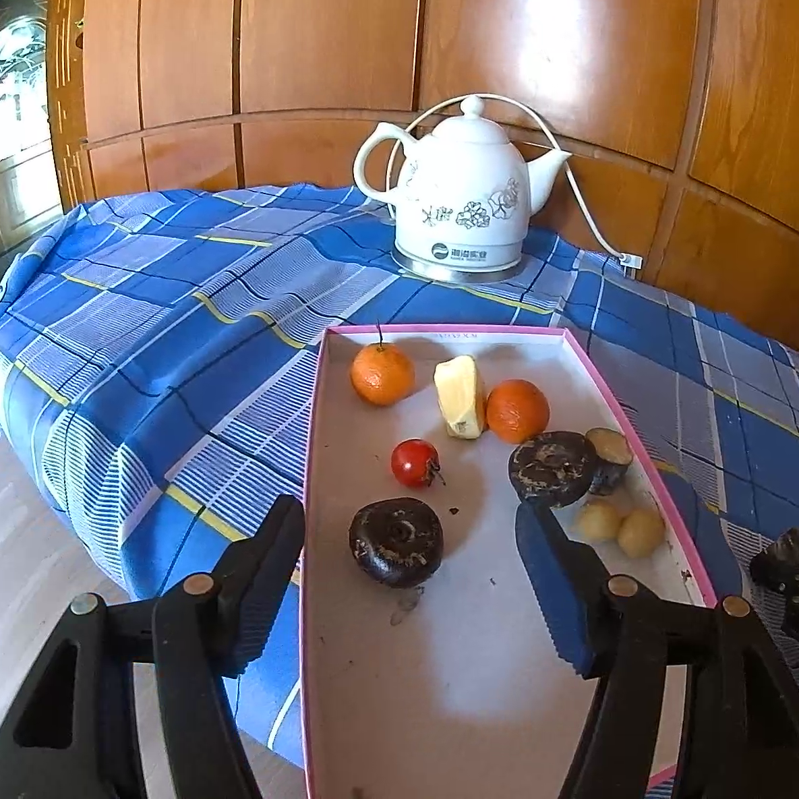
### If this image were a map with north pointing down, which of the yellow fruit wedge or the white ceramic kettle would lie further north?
the yellow fruit wedge

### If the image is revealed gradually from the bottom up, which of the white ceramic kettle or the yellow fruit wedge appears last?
the white ceramic kettle

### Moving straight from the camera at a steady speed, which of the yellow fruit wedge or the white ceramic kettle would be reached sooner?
the yellow fruit wedge

